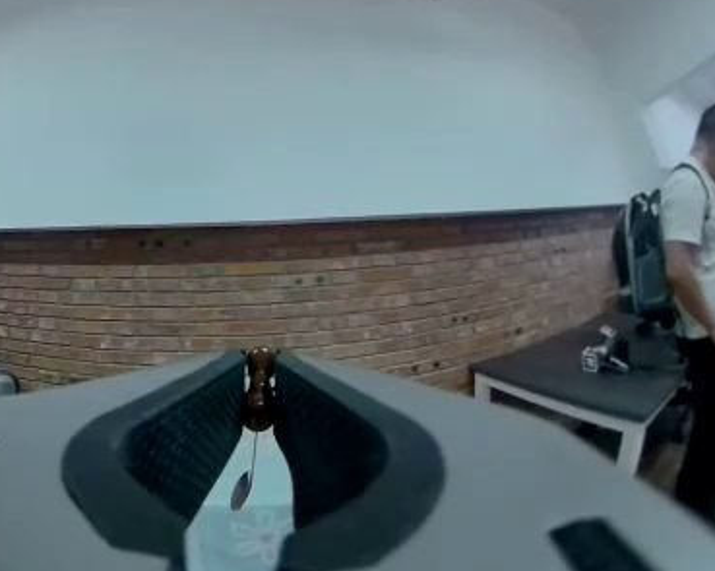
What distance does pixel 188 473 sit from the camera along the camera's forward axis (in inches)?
2.69

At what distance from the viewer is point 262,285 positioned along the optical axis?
43.29 inches

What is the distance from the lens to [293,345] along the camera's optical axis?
114.4 centimetres

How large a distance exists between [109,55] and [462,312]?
1992 millimetres

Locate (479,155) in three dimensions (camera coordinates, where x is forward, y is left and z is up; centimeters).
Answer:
(127.8, -58.4, 55.3)

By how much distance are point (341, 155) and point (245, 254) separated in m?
0.54

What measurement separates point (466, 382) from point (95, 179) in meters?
1.78

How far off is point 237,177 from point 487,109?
125.8cm

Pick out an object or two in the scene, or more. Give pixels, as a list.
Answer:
- small spoon (247, 479)

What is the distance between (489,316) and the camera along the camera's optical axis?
4.737 feet

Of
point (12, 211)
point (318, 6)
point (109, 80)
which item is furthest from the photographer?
point (318, 6)

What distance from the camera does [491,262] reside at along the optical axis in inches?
57.13

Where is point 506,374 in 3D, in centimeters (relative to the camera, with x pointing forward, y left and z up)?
(124.3, -61.6, -37.3)

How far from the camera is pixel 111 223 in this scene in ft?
2.53

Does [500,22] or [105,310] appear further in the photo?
[500,22]

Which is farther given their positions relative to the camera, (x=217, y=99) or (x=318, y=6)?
(x=318, y=6)

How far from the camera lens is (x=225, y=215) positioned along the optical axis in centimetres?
91.8

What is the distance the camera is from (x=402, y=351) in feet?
4.24
